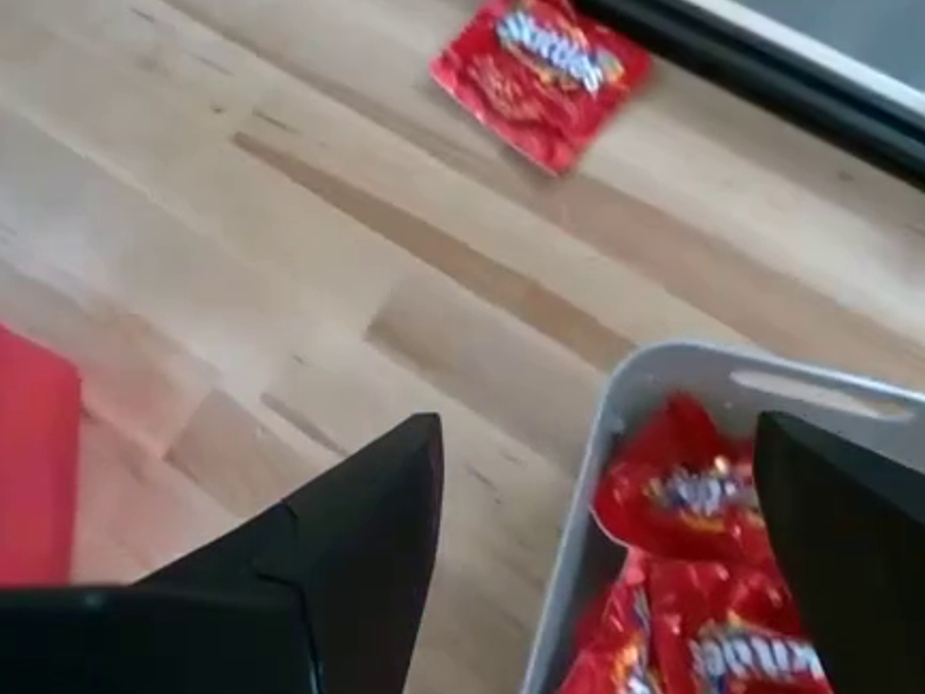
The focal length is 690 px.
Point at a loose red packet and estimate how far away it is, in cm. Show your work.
Location: (541, 71)
Edges: (489, 130), (585, 15)
Size in pixels = √((585 - 489)² + (130 - 15)²) = 150 px
Physical size ≈ 7.0 cm
Depth = focal length · physical size / size in pixels = 690 · 7.0 / 150 = 32.2 cm
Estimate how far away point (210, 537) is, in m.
0.289
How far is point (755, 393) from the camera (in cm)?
23.7
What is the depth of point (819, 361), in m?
0.287
